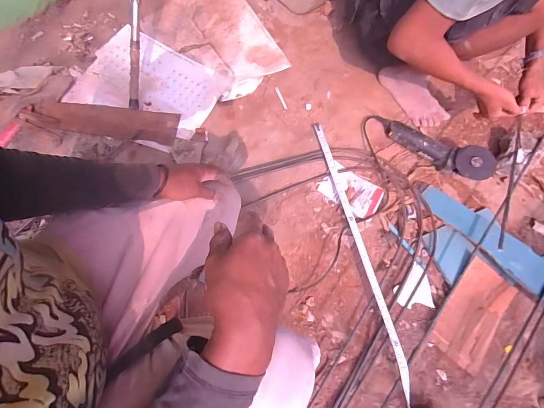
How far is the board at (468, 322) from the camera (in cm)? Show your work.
Edges: (494, 269), (450, 358)
True span ≈ 24.5 cm
Span in the image = √((494 − 450)² + (358 − 269)²) = 99 px
Focal length ≈ 310 px
Depth = focal length × true span ÷ span in the image = 310 × 24.5 ÷ 99 = 76.7 cm
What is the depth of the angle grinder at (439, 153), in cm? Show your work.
Edges: (385, 133), (496, 167)
True span ≈ 34.2 cm
Span in the image = √((496 − 385)² + (167 − 133)²) = 116 px
Depth = focal length × true span ÷ span in the image = 310 × 34.2 ÷ 116 = 91.4 cm
